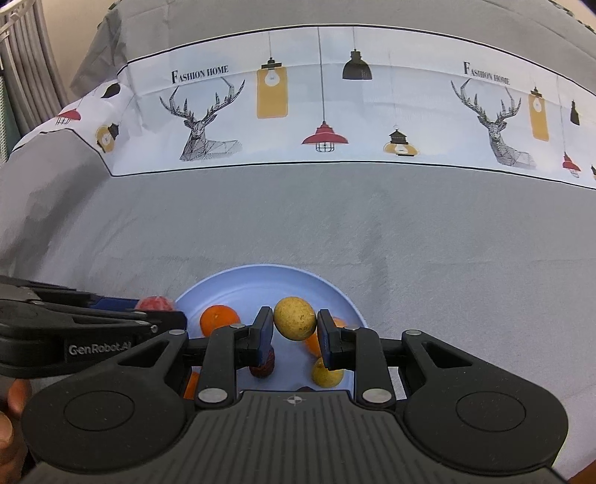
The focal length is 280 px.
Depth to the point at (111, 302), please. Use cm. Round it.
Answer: approximately 16 cm
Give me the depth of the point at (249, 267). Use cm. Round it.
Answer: approximately 27 cm
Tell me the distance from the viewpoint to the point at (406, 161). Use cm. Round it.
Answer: approximately 42 cm
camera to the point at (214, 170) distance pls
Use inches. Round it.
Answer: approximately 18 in
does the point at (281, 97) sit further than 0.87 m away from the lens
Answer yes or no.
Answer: no
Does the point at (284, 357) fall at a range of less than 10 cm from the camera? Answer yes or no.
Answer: no
